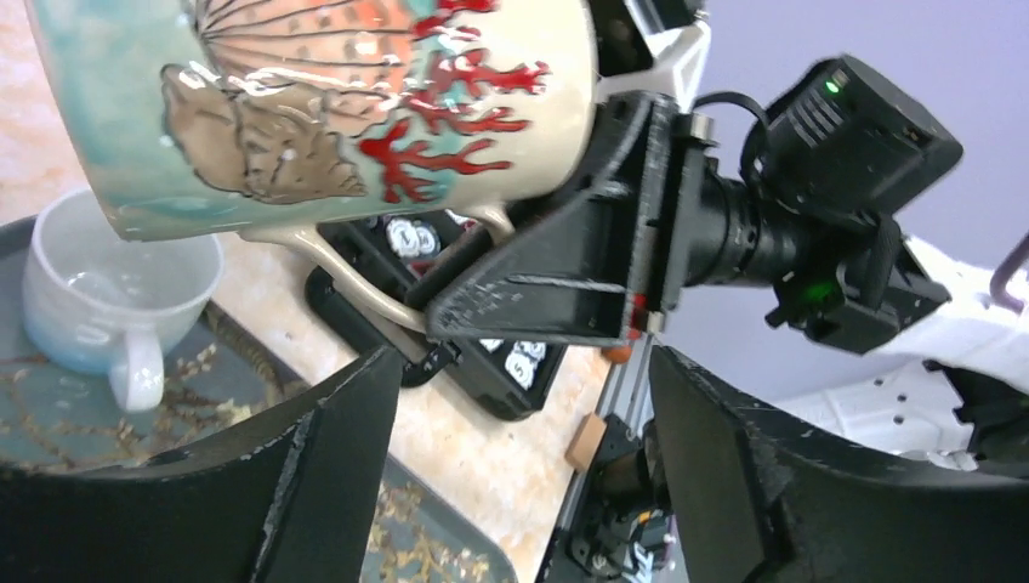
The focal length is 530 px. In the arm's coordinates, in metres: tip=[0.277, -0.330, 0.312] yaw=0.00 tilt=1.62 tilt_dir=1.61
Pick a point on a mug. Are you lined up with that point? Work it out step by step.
Mug: pixel (328, 98)
Going straight down, the gripper lands at: (227, 581)
Offset right in the image ≈ -0.076 m (as if seen from straight overhead; perspective puts the point's pixel right of the landing spot)
Offset up in the image ≈ 0.034 m
Image right, in the arm's axes = (cos(yaw), sin(yaw)) = (cos(0.00), sin(0.00)) = (1.000, 0.000)
Image up, in the arm's axes = (-sin(yaw), cos(yaw)) = (0.000, 1.000)
Move = offset right * image right + offset up * image up = -0.076 * (1.000, 0.000) + 0.034 * (0.000, 1.000) = (-0.076, 0.034) m
Target = tip + move = (0.277, -0.330) + (-0.076, 0.034) = (0.201, -0.296) m
Distance to move = sqrt((-0.076)^2 + 0.034^2) = 0.083 m
Lined up (within 0.02 m)? 0.083 >= 0.02, so no
